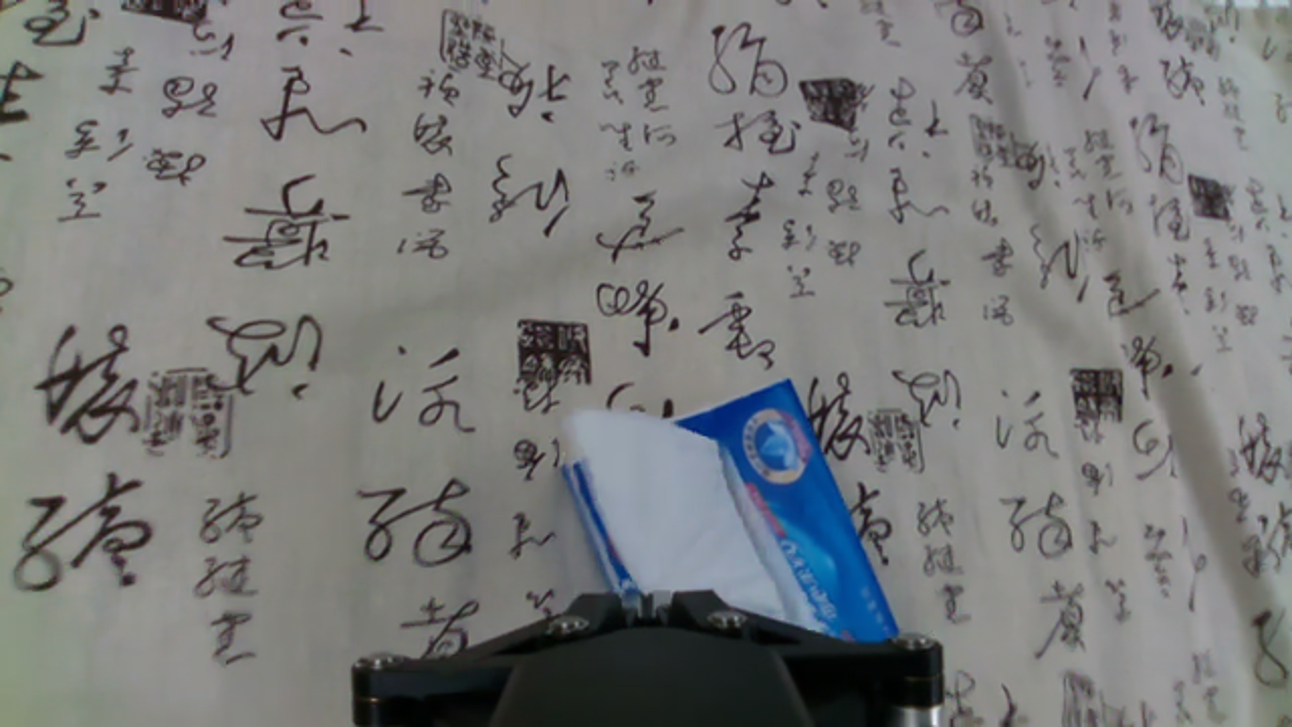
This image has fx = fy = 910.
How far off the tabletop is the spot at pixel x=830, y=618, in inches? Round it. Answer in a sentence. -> The spot at pixel x=830, y=618 is 2 inches above the tabletop.
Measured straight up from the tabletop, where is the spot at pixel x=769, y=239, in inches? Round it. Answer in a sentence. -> The spot at pixel x=769, y=239 is 0 inches above the tabletop.
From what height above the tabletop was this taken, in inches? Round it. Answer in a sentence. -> The camera is 14 inches above the tabletop.
